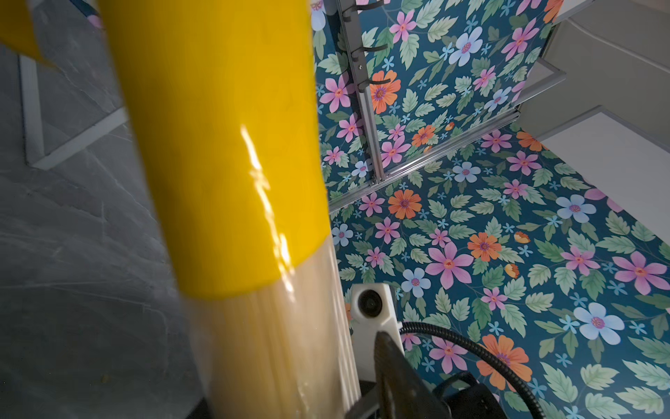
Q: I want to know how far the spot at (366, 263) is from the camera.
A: 83.2 centimeters.
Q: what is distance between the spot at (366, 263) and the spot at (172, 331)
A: 65.3 centimeters.
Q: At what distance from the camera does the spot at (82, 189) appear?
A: 24.2 centimeters.
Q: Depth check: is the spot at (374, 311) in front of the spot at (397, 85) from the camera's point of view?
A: Yes.
